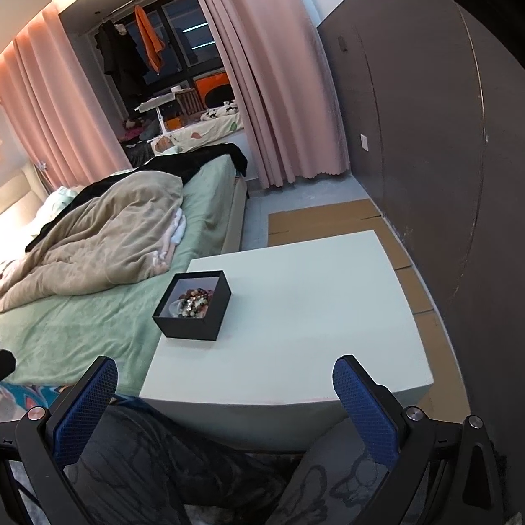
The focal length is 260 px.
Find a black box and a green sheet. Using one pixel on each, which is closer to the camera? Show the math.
Black box: at (204, 328), depth ≈ 41.0 cm
Green sheet: at (55, 337), depth ≈ 59.6 cm
Comparison: 41.0 < 59.6
Answer: black box
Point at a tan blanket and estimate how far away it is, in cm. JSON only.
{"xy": [114, 241], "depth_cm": 75.2}
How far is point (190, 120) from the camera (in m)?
2.078
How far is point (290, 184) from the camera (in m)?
1.868
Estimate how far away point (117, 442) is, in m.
0.324
